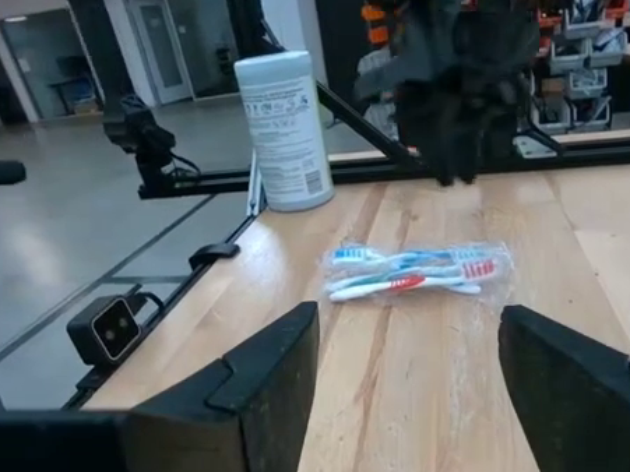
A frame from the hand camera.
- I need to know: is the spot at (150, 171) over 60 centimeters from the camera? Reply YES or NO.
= YES
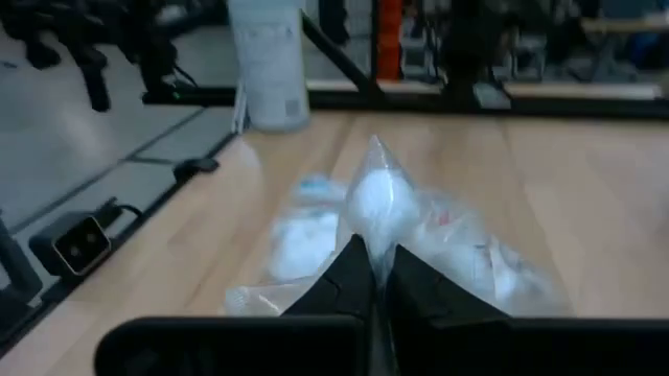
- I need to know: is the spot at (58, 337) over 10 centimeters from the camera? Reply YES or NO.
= YES
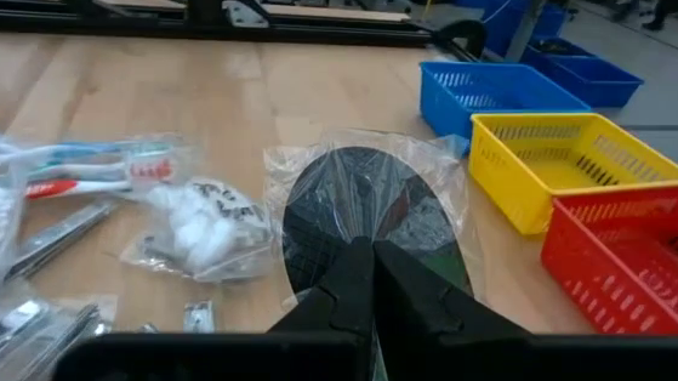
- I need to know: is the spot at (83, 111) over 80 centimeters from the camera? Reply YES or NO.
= NO
